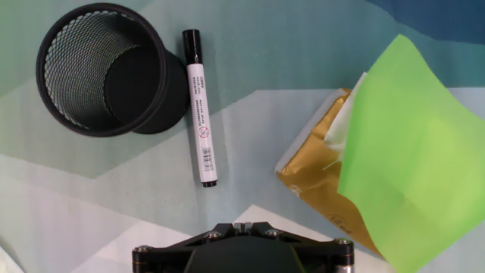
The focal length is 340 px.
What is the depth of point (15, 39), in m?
0.331
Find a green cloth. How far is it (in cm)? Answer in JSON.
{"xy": [413, 174], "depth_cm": 26.0}
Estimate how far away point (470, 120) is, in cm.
27.7
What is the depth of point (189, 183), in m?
0.326
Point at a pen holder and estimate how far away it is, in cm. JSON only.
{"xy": [114, 86], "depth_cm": 32.3}
